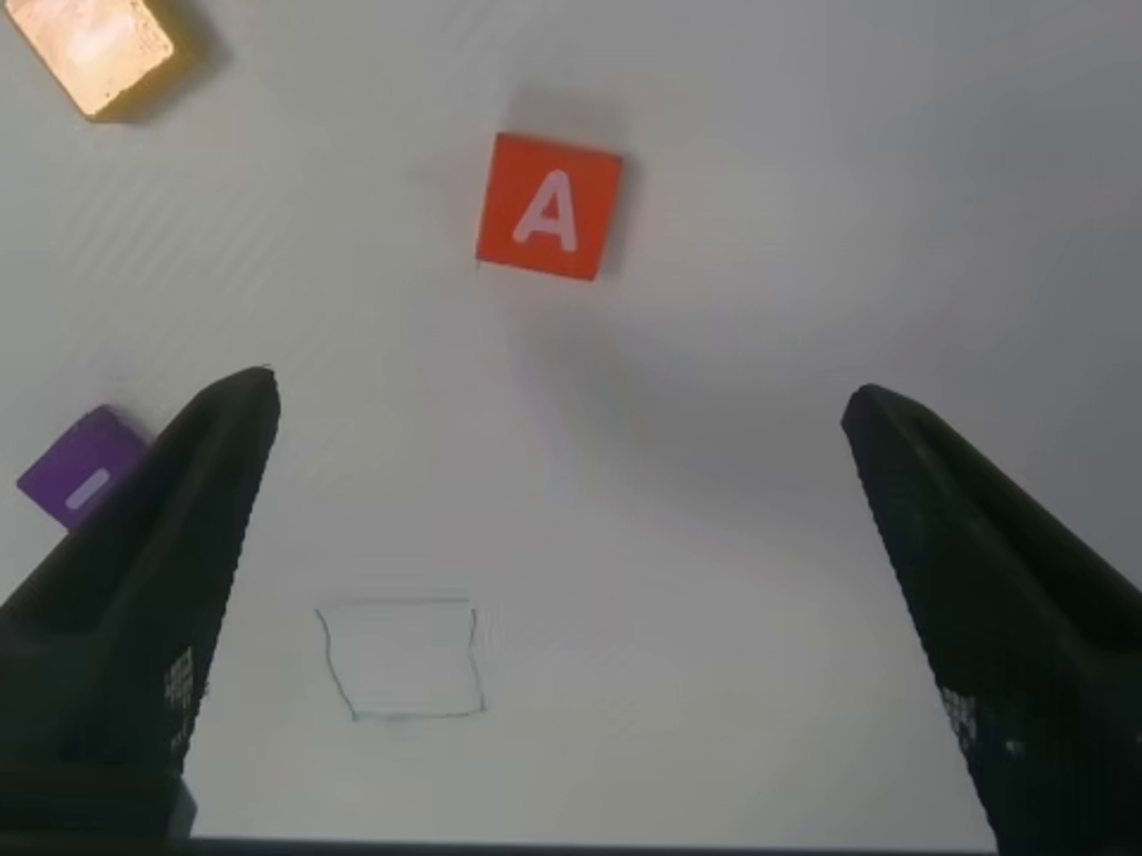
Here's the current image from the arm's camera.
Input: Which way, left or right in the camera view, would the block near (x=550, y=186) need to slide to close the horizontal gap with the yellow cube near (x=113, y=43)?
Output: left
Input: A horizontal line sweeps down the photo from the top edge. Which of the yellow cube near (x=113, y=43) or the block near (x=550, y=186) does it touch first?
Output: the yellow cube
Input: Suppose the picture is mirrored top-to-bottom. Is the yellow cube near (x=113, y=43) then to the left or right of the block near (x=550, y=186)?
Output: left
